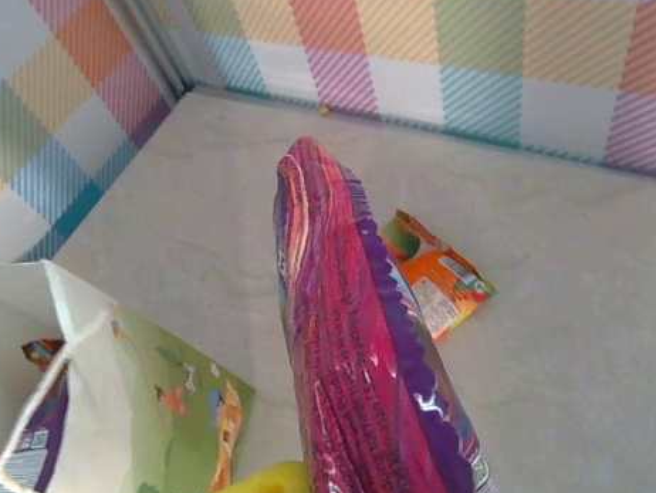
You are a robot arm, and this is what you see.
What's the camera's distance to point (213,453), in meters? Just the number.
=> 0.399
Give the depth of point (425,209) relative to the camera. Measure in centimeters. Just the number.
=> 59.8
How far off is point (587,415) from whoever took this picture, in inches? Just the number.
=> 17.3
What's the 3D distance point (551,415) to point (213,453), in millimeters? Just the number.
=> 270
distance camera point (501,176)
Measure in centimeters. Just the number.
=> 59.7
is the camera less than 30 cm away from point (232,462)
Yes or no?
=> No
